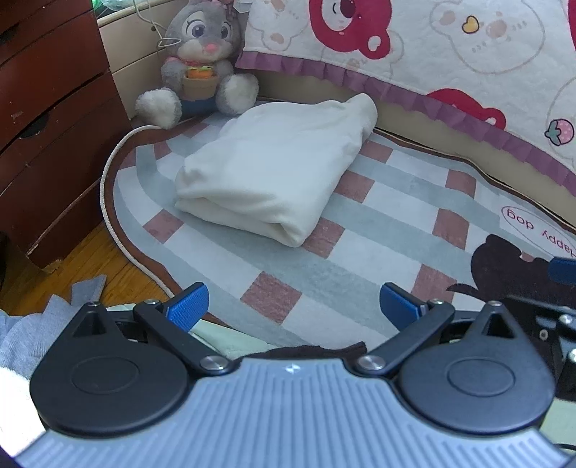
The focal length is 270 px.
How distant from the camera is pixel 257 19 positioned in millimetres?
497

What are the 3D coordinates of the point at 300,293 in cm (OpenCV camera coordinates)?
(1.3, 8.9, 35.2)

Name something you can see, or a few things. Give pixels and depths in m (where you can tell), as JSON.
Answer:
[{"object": "checked rug", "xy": [378, 230], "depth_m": 0.417}, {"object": "twisted white cord", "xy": [102, 202]}, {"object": "folded cream garment", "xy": [274, 173], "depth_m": 0.387}]

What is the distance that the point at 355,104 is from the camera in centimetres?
52.4

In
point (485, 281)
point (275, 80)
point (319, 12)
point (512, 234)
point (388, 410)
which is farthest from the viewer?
point (275, 80)

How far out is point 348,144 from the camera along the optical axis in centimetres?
47.5

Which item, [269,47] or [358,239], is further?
[269,47]

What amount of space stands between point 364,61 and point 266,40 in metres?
0.234

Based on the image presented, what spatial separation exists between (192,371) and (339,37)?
0.639 m

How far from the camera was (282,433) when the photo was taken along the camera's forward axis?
41mm

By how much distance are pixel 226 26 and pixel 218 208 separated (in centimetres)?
49.3

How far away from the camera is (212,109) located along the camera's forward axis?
661 mm

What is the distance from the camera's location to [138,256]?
0.400 meters

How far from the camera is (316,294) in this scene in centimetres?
35.0

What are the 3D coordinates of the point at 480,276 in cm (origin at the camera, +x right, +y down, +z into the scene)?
(30.1, 8.0, 34.8)

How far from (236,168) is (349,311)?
0.837ft

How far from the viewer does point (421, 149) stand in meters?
0.558

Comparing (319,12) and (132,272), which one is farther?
(319,12)
